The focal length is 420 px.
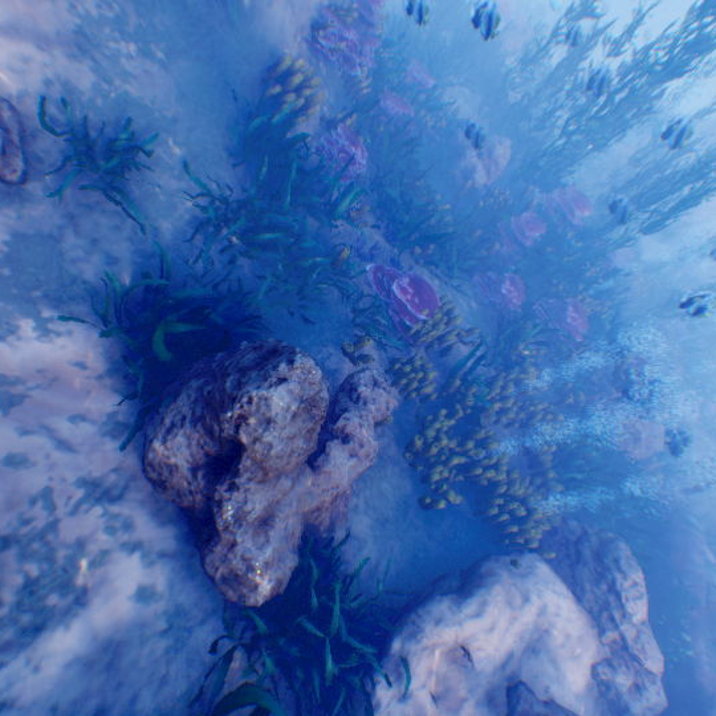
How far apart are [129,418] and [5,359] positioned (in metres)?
1.36

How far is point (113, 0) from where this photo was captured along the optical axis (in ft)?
20.1

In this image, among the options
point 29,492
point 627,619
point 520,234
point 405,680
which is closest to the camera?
point 29,492

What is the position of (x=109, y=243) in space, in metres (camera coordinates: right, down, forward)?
(-3.41, -1.57, 5.77)

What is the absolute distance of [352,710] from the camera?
4948 millimetres

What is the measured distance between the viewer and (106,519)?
431 centimetres

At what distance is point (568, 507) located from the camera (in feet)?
29.9

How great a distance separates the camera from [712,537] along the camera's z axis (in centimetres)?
1307

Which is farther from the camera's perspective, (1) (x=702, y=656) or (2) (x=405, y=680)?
(1) (x=702, y=656)

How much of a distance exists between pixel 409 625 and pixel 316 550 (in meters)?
1.57

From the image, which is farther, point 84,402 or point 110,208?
point 110,208

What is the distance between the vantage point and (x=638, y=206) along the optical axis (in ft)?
41.4

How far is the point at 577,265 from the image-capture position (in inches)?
477

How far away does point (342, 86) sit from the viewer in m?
10.2

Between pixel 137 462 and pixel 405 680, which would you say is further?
pixel 405 680

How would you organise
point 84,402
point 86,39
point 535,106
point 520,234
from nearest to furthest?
point 84,402, point 86,39, point 520,234, point 535,106

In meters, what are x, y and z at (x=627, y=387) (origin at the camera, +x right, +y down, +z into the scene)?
(5.73, 0.64, 9.10)

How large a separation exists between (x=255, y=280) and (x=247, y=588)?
4.63 meters

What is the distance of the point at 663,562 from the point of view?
948 centimetres

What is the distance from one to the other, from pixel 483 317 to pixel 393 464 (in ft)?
17.1

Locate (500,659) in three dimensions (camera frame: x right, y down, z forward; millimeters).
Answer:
(2021, 4282, 6024)

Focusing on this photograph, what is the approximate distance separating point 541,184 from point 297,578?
46.3 ft

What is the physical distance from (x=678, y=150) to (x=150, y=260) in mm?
17078
